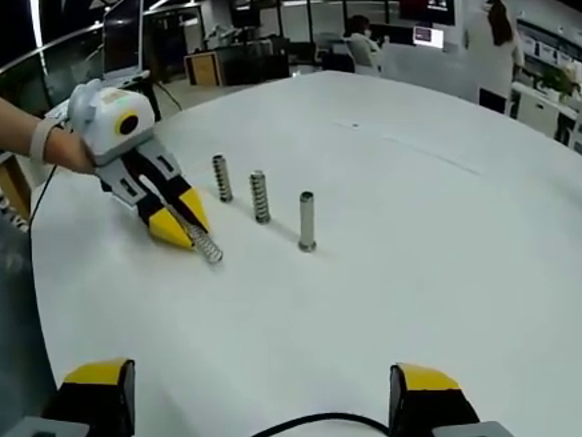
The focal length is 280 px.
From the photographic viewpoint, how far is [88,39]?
3497mm

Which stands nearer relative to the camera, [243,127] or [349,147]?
[349,147]

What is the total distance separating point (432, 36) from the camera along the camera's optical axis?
7.938 ft

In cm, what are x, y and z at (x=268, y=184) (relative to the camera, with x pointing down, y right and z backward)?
(-4.4, -2.9, -36.3)

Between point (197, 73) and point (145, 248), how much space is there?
5203mm

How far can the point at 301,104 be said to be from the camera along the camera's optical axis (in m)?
0.666

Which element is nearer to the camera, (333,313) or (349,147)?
(333,313)

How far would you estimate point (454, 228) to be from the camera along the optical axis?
11.07 inches

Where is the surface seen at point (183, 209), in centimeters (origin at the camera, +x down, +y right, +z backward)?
(-1.0, -11.0, -27.4)

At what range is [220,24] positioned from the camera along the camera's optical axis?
15.108 feet

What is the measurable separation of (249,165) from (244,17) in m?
5.366

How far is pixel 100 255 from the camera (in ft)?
0.891

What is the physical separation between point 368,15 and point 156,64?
4.132 m

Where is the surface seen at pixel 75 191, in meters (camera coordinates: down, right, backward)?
(-0.062, -0.399, -0.415)

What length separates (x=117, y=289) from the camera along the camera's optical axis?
0.232 meters

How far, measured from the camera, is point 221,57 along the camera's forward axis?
13.723ft

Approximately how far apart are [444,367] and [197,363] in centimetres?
18.2

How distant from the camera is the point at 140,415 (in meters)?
0.139

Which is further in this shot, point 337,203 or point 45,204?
point 45,204

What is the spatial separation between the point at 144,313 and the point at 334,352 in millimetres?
162

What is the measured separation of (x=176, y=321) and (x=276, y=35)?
5.825 metres

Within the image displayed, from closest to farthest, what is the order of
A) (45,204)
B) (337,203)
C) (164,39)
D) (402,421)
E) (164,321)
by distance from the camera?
(402,421), (164,321), (337,203), (45,204), (164,39)

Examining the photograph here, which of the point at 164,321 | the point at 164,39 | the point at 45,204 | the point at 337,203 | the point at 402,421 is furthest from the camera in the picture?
the point at 164,39
